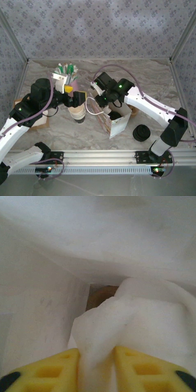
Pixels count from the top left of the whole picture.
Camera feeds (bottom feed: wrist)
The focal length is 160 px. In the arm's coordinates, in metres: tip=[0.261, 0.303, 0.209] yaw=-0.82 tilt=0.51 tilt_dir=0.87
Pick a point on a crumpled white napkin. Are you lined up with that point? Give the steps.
Crumpled white napkin: pixel (148, 335)
Going straight down, the gripper lands at: (98, 354)
Error right in the picture ~ 0.029 m
Error up in the picture ~ 0.012 m
Picture right, in the arm's axes = (cos(yaw), sin(yaw)) = (cos(-0.82), sin(-0.82)) = (0.682, -0.731)
Picture up, in the arm's axes = (-sin(yaw), cos(yaw)) = (0.731, 0.682)
Move = error right * picture right + error up * picture up = 0.029 * (0.682, -0.731) + 0.012 * (0.731, 0.682) = (0.029, -0.013) m
Goal = tip + move = (0.261, 0.303) + (0.029, -0.013) = (0.290, 0.290) m
Distance to move = sqrt(0.029**2 + (-0.013)**2) = 0.032 m
Lined up (within 0.02 m)? 0.032 >= 0.02, so no
